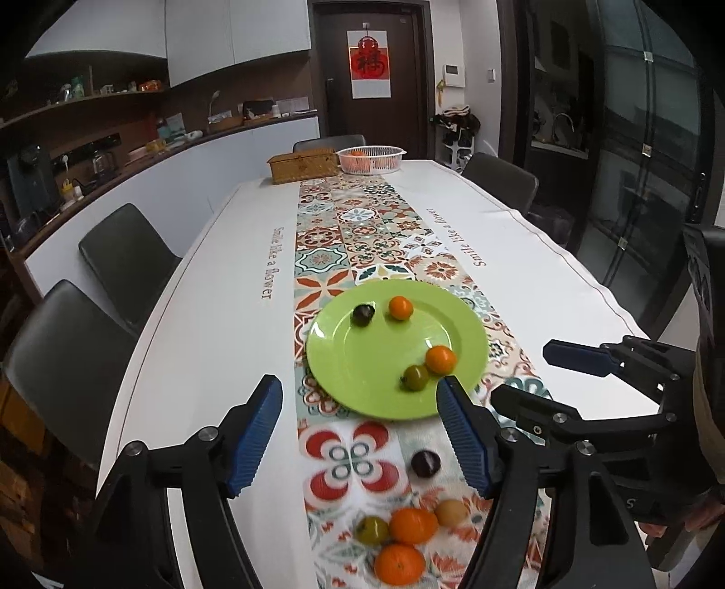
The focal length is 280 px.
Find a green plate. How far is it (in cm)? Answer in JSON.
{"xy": [358, 364], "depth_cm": 32.0}
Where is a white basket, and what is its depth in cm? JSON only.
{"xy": [381, 158], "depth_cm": 90.8}
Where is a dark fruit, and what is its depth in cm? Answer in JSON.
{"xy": [426, 463], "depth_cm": 21.3}
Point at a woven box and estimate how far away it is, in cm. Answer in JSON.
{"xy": [308, 164], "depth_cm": 92.6}
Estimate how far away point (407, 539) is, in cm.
15.7
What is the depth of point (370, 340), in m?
0.347
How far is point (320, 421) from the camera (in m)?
0.273
